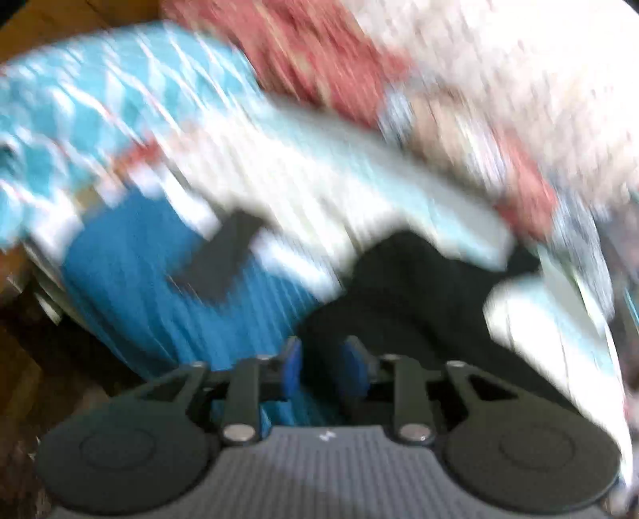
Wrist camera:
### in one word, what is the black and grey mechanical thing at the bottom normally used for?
gripping

### What's the z-distance of the surface at (288, 271) from the camera? Answer in centimeters.
Estimated at 34.3 centimetres.

### How far into the scene is the pale bedsheet near (319, 179), counting from the camera? Answer in centimeters.
Approximately 49.5 centimetres.

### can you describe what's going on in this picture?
it's a blurry view of lots of fabric spread over a surface, with a blue piece on the left, a black one near the middle and a teal patterned one at the top left. a reddish multicoloured strip runs along the far side, with a pale patterned cloth beyond it. part of a robotic device shows along the bottom.

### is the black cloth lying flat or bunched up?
bunched up

### Estimate how far the surface at (210, 164) lies from the surface at (177, 353) in the physical scene. Answer in centimeters.
About 29.4 centimetres.

